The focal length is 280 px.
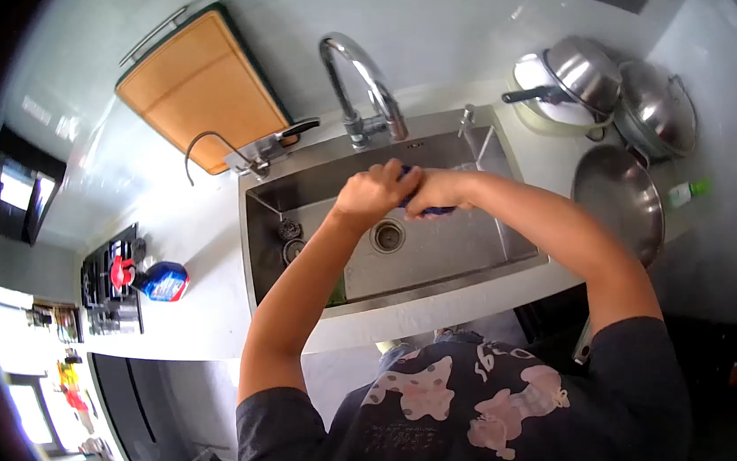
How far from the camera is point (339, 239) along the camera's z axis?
34.2 centimetres

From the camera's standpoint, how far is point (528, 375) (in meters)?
0.210

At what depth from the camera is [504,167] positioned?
64.0 centimetres

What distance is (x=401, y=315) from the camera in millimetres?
571

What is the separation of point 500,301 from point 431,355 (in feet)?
0.806

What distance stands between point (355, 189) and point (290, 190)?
0.687m

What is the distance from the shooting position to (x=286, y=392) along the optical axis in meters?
0.221

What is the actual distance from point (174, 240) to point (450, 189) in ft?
2.782

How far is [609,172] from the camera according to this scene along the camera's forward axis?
0.476 m

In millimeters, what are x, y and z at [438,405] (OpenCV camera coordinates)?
(79, 214, 277)

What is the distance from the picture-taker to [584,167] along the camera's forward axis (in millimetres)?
521

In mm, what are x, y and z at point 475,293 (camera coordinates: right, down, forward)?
(223, 133, 537)

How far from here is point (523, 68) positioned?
0.495 metres

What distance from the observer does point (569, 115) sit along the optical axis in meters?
0.471

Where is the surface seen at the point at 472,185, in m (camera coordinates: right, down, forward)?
(0.128, -0.057, 0.322)

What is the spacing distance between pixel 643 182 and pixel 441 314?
2.072ft
